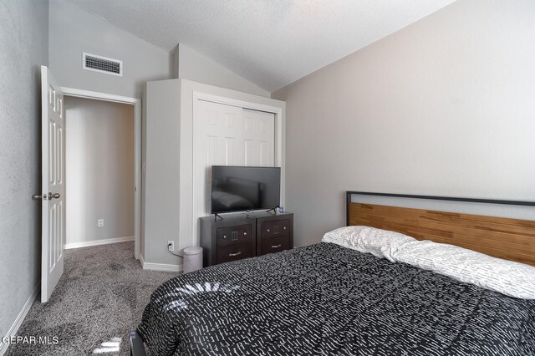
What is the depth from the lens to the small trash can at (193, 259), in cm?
277.0
